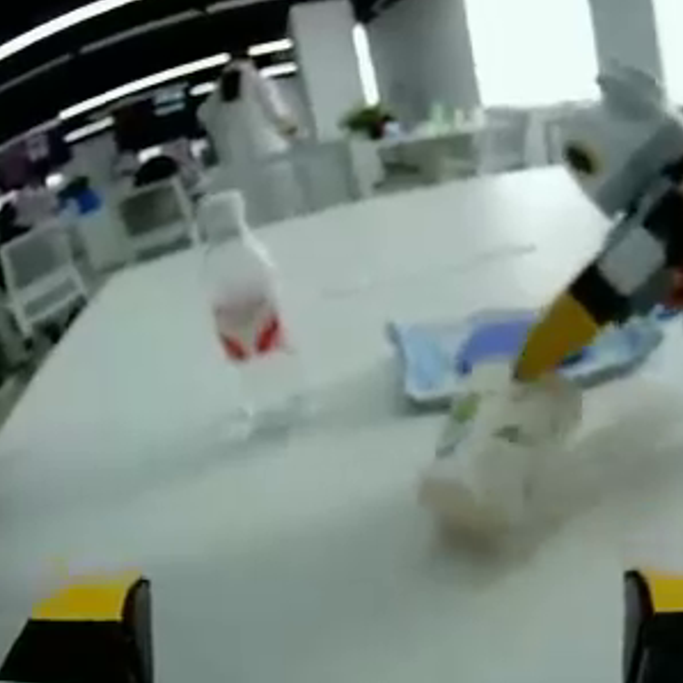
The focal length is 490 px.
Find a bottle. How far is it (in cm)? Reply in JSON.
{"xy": [241, 280], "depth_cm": 31.7}
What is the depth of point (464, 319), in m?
0.441
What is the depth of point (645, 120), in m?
0.215
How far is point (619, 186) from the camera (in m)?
0.239
